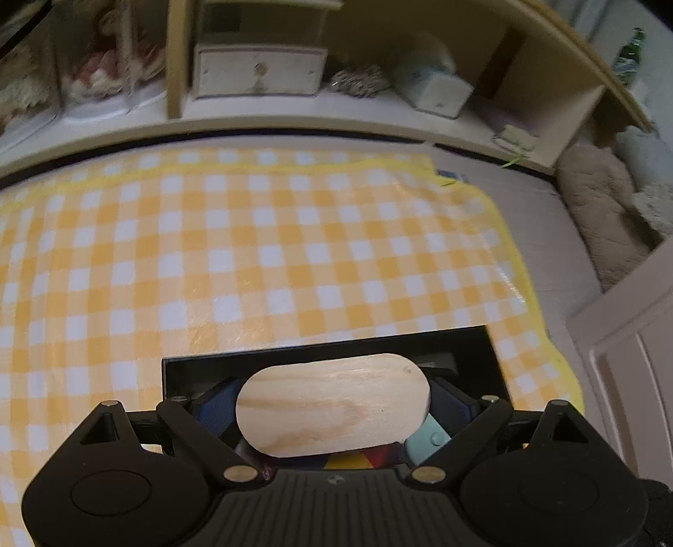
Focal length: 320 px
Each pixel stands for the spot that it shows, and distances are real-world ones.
[request] what is distance between the spot at pixel (106, 350) and the spot at pixel (176, 296)
Tell me briefly.
[reply] 0.066 metres or so.
[request] Does the spot at pixel (543, 239) or the spot at pixel (176, 74) sit farther from the camera? Tell me briefly.
[reply] The spot at pixel (543, 239), it's more distant.
[request] Is the spot at pixel (428, 230) nearer the camera than the spot at pixel (106, 350) is? Yes or no?
[reply] No
[request] Given the spot at pixel (176, 296) and the spot at pixel (294, 81), return the one farther from the camera. Tell me briefly.
[reply] The spot at pixel (294, 81) sits farther back.
[request] What's the range from the camera to the spot at pixel (290, 393)? Tell me briefly.
[reply] 0.131 metres from the camera.
